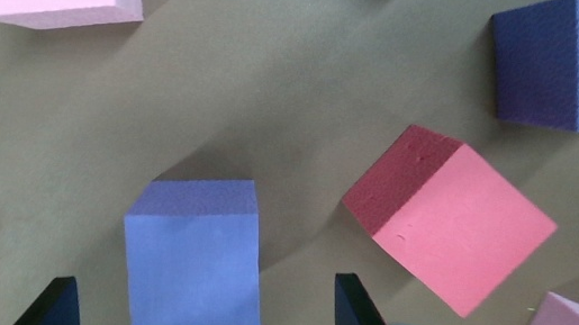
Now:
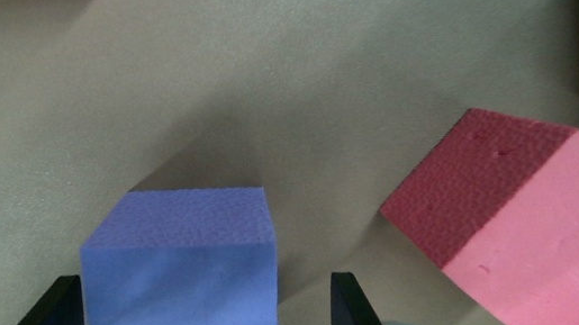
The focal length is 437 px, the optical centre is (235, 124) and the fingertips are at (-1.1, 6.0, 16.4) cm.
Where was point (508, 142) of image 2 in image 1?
[427, 150]
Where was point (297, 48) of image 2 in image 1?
[281, 77]
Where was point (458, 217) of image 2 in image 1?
[387, 203]
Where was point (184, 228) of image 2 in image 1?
[195, 205]
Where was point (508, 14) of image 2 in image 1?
[439, 55]
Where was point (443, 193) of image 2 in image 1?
[382, 187]
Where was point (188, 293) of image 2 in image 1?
[197, 249]
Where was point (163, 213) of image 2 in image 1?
[180, 195]
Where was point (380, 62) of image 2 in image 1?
[343, 88]
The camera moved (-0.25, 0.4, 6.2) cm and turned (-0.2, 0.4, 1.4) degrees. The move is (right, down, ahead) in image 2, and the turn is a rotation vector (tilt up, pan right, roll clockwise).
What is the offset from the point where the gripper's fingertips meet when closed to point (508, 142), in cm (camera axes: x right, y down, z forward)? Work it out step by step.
Same point in image 1: (427, 150)
Lens distortion: small
With the camera's turn undone = (427, 150) rotated by (0.2, -0.4, -1.4) degrees = (424, 144)
Disparity in x = 424 - 508 = -84 px
Pixels from centre = 424 - 235 = 189 px
Depth = (focal length * move right - pixels from centre * move ahead) / disparity = (437 * (-0.25) - 189 * 6.2) / (-84) = (-109.25 - 1171.8) / (-84) = -1281.05 / (-84) = 15.3 cm
Right of the camera = (x - centre x) * depth / focal length = (508 - 235) * 15.3 / 437 = 9.6 cm
Down from the camera = (y - centre y) * depth / focal length = (142 - 124) * 15.3 / 437 = 0.6 cm
From the fingertips = (right, down, depth) - fingertips = (9.6, 0.6, 15.3) - (-1.1, 6.0, 16.4) = (10.7, -5.4, -1.1) cm
Between the fingers? no
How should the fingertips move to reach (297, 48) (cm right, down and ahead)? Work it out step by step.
Same point in image 1: (281, 77)
Lens distortion: small
With the camera's turn undone = (281, 77) rotated by (0.2, -0.4, -1.4) degrees = (277, 74)
Disparity in y = 74 - 48 = 26 px
Pixels from centre = 74 - 124 = -50 px
Depth = (focal length * move down - pixels from centre * move ahead) / disparity = (437 * 0.4 - (-50) * 6.2) / 26 = (174.8 - (-310)) / 26 = 484.8 / 26 = 18.6 cm
Right of the camera = (x - centre x) * depth / focal length = (297 - 235) * 18.6 / 437 = 2.6 cm
Down from the camera = (y - centre y) * depth / focal length = (48 - 124) * 18.6 / 437 = -3.2 cm
From the fingertips = (right, down, depth) - fingertips = (2.6, -3.2, 18.6) - (-1.1, 6.0, 16.4) = (3.7, -9.2, 2.2) cm
Between the fingers? no
